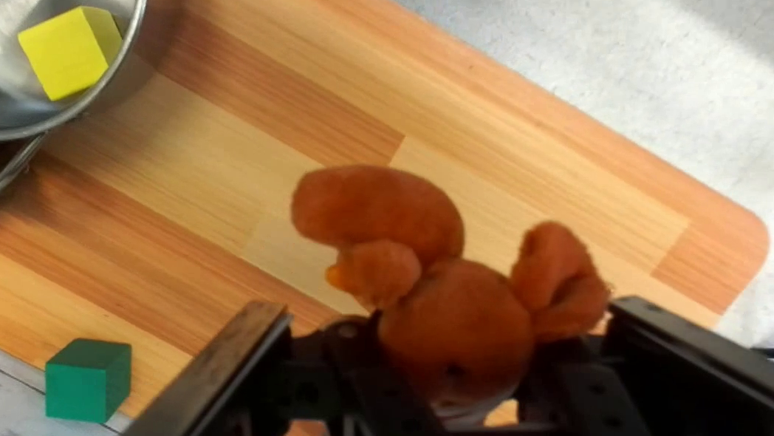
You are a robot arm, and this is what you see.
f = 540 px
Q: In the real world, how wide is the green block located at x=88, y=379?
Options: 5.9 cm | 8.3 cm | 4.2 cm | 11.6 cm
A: 4.2 cm
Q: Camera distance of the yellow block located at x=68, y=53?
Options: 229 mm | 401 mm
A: 229 mm
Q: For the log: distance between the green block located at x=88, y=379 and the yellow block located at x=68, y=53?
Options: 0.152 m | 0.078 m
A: 0.152 m
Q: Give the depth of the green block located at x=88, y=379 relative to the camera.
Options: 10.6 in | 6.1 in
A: 10.6 in
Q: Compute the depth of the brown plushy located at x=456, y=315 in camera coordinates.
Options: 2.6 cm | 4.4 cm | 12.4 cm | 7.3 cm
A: 12.4 cm
